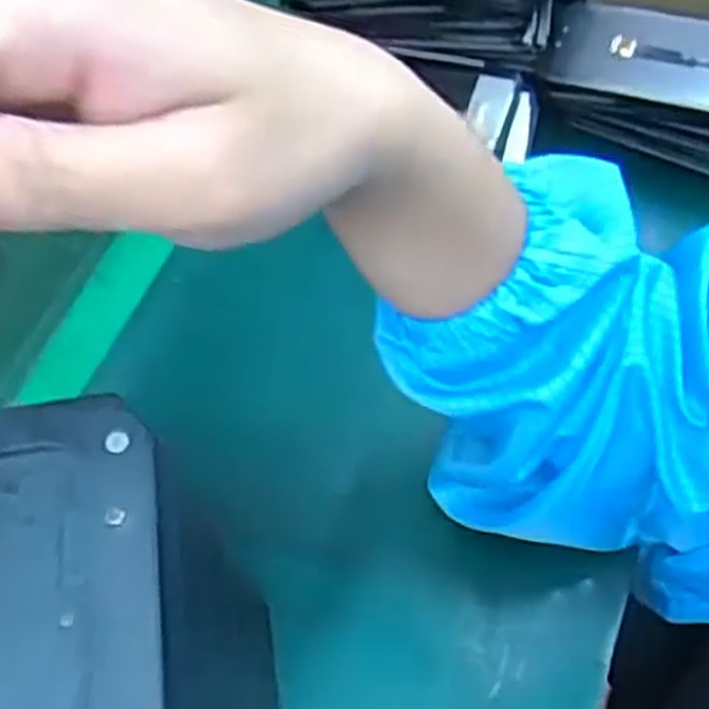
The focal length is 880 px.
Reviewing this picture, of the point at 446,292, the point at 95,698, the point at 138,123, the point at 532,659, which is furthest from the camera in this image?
the point at 532,659

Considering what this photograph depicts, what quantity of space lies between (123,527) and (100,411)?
1.48 inches

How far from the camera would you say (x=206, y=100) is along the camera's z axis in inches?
7.77

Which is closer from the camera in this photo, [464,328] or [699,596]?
[464,328]

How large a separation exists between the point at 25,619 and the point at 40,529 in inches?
0.96

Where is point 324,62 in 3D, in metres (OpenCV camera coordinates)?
(-0.007, -0.075, 0.233)

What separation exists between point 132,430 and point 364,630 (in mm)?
210

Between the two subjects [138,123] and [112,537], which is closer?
[138,123]

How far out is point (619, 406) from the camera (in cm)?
33.9

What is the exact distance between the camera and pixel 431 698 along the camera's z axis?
0.405 metres

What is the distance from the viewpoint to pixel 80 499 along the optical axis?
25.0 centimetres

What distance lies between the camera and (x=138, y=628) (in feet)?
0.758

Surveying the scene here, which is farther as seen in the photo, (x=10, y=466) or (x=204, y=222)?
(x=10, y=466)

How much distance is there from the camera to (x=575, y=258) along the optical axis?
0.985ft

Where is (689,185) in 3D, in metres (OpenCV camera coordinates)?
(0.217, -0.109, 0.551)

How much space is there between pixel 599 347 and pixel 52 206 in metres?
0.194

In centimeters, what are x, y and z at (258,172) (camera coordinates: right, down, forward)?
(-2.1, -4.1, 20.6)

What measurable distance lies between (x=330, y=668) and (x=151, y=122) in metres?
0.295

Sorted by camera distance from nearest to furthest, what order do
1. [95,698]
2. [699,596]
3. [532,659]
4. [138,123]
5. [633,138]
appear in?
[138,123] → [95,698] → [699,596] → [532,659] → [633,138]

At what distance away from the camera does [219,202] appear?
0.204 meters

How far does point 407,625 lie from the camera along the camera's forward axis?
0.423 metres

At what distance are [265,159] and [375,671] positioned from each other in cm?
28.6

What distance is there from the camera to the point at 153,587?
23.6 cm
